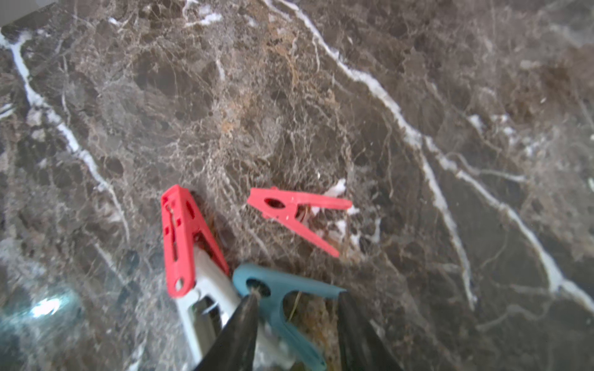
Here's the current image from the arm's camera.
Estimate the straight-line distance from the gripper tips to the blue clothespin. Measure in mm. Number only.
12
